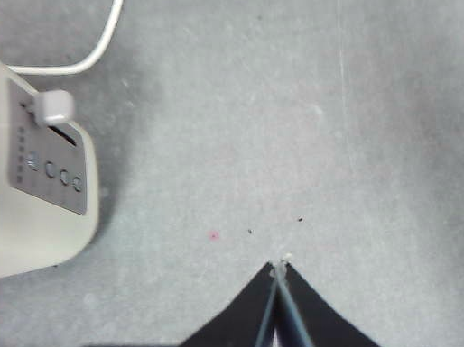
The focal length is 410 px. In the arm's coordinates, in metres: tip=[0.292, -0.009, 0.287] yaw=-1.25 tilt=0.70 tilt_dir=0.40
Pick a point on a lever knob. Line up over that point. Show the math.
Lever knob: at (51, 106)
Going straight down, the gripper lands at: (298, 309)
Error right in the image ~ -0.180 m
Error up in the image ~ 0.137 m
Image right, in the arm's axes = (cos(yaw), sin(yaw)) = (cos(-1.25), sin(-1.25)) = (0.315, -0.949)
Image up, in the arm's axes = (-sin(yaw), cos(yaw)) = (0.949, 0.315)
Move = error right * image right + error up * image up = -0.180 * (0.315, -0.949) + 0.137 * (0.949, 0.315) = (0.073, 0.214) m
Target = tip + move = (0.292, -0.009) + (0.073, 0.214) = (0.365, 0.205) m
Length of the move = sqrt(0.073**2 + 0.214**2) = 0.226 m
Lined up before the move (within 0.02 m)? 0.226 >= 0.02, so no
